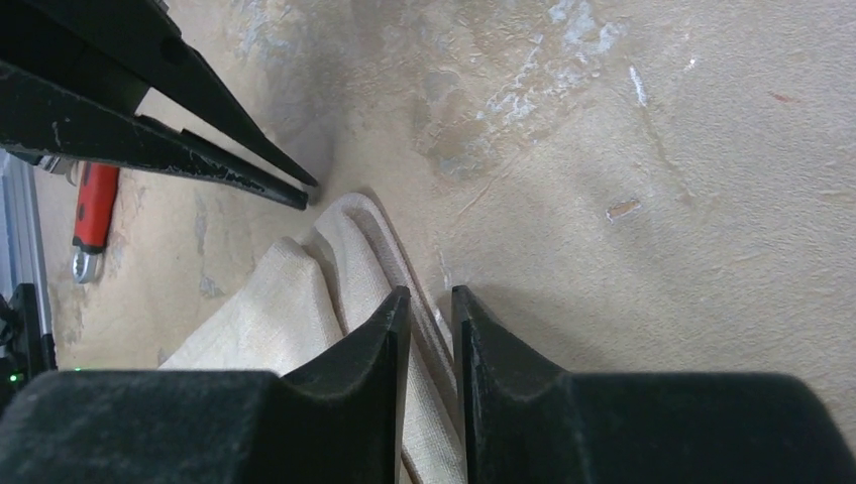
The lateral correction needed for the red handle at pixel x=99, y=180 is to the left.
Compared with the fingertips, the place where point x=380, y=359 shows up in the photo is lower.
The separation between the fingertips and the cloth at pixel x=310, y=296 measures 0.067 m.
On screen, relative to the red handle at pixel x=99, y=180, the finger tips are lower.
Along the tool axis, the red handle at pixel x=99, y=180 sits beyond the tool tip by 0.165 m.
